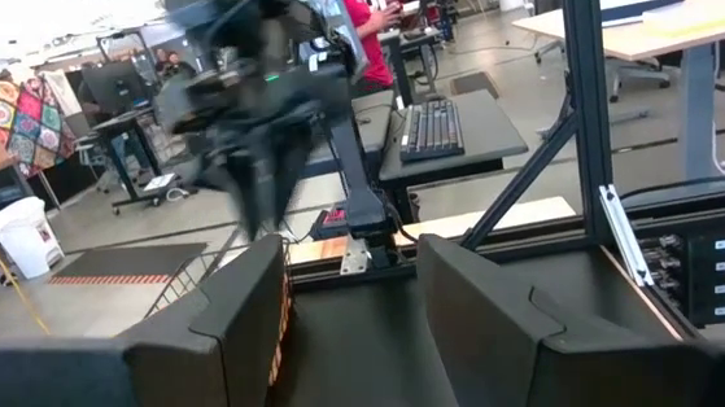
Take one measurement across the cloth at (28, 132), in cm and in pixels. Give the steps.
Real size ≈ 108.8 cm
Opposite edges: (3, 81), (46, 167)
Apparent size = √((46 - 3)² + (167 - 81)²) = 96 px
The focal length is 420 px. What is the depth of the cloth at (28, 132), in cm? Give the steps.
Distance from the camera = focal length · real size / apparent size = 420 · 108.8 / 96 = 476.0 cm
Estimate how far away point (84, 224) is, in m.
4.526
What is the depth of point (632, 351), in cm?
4.3
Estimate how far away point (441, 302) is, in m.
0.090
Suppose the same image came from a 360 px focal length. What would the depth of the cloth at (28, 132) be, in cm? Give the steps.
Distance from the camera = focal length · real size / apparent size = 360 · 108.8 / 96 = 408.0 cm
